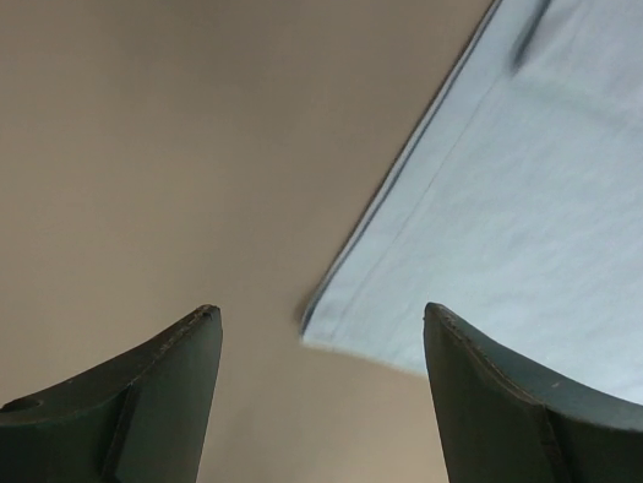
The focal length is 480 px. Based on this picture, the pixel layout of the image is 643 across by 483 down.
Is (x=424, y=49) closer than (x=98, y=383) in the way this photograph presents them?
No

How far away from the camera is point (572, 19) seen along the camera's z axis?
0.196 metres

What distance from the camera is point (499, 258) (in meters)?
0.253

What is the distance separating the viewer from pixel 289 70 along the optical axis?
0.659 ft

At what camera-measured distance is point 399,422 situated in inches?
12.31

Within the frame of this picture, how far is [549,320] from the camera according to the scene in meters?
0.276

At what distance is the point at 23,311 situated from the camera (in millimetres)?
252

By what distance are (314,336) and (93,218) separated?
5.14 inches

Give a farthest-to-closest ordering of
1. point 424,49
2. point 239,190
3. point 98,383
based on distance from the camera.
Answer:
point 239,190, point 424,49, point 98,383

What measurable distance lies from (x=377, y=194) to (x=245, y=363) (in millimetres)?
128

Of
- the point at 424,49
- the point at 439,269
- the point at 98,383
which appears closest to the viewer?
the point at 98,383

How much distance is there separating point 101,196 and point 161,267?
4.5cm

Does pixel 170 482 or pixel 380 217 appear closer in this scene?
pixel 170 482

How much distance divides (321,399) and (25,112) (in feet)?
0.725

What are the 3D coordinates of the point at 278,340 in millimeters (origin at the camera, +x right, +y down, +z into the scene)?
(-24, 56, 272)

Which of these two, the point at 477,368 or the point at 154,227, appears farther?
the point at 154,227

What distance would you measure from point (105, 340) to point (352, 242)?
0.148 meters

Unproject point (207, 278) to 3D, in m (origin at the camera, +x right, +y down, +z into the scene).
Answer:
(-0.059, 0.020, 0.249)

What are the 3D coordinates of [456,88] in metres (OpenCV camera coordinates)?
(0.058, -0.066, 0.208)

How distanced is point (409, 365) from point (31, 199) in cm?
22.1

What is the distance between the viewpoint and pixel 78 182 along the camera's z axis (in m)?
0.219

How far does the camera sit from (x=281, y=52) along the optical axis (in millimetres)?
197

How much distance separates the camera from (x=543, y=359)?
0.957ft
